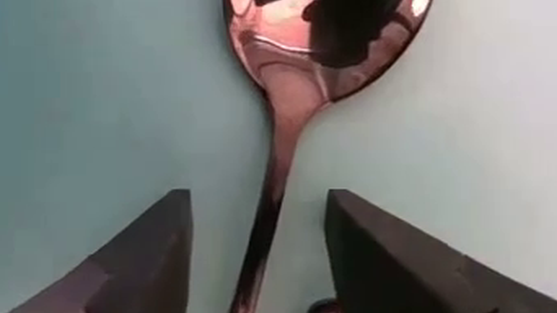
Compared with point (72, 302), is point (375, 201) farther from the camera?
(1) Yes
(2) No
1

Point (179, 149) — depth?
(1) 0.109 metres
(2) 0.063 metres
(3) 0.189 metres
1

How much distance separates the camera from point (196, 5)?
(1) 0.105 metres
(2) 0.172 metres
1

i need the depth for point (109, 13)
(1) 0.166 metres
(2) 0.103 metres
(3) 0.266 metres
2

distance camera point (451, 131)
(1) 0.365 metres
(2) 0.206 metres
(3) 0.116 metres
3

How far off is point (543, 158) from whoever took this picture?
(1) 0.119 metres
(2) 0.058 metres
1

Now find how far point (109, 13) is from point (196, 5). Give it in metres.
0.018 metres

